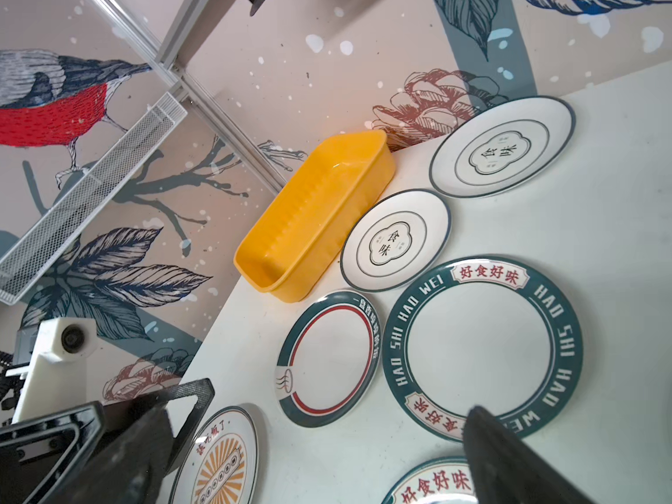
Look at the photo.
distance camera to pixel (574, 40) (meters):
0.398
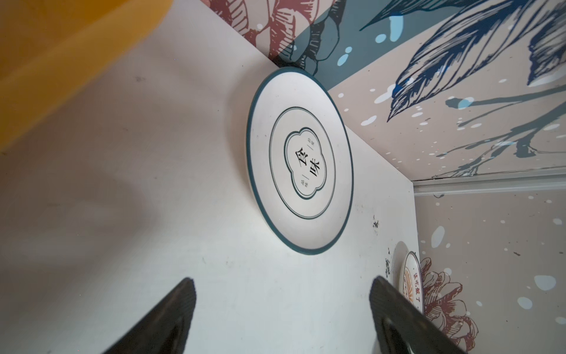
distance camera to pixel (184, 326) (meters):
0.084
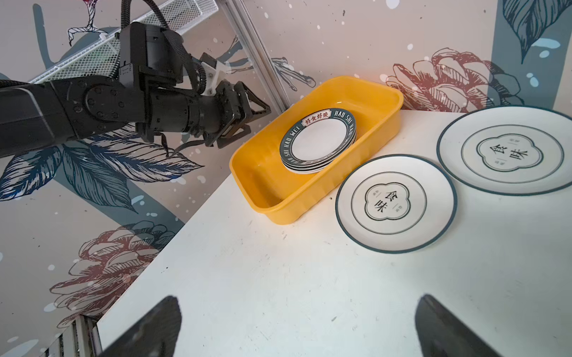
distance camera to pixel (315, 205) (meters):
0.459
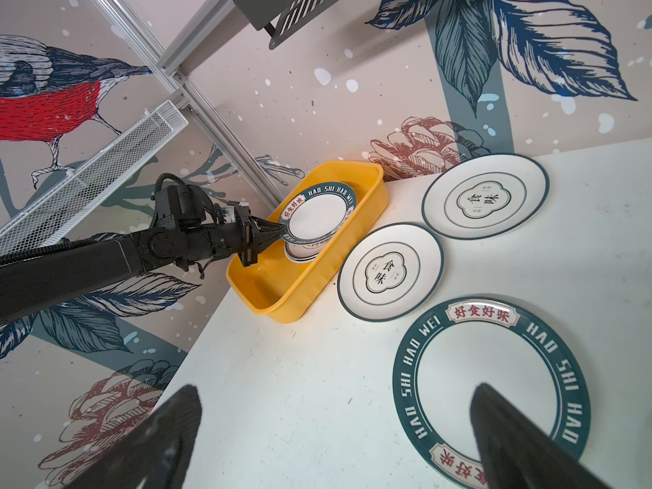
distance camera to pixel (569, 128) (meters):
0.397
